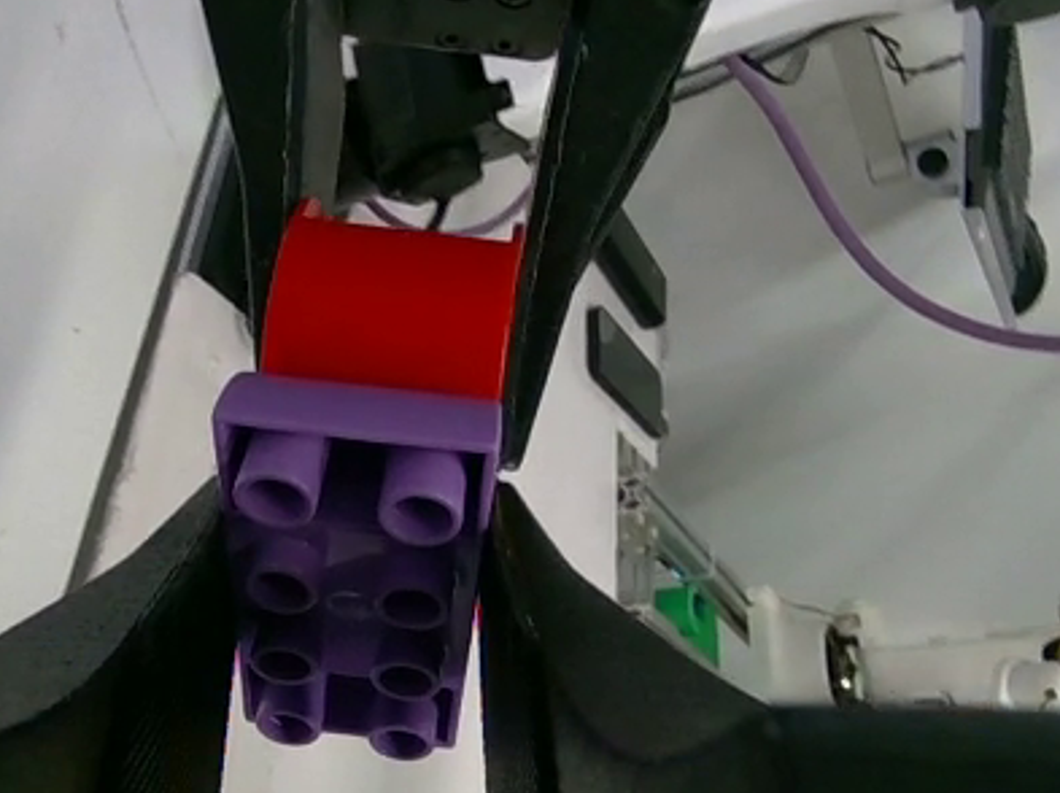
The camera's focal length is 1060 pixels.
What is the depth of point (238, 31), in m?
0.137
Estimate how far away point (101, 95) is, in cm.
48.7
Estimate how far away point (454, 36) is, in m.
0.187
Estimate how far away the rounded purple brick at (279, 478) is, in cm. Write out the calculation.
Real span ≈ 1.1 cm
Edges: (269, 527), (288, 435)
Span in the image = √((288 − 269)² + (527 − 435)²) = 94 px
Distance from the camera = focal length × real span / span in the image = 1060 × 1.1 / 94 = 12.4 cm
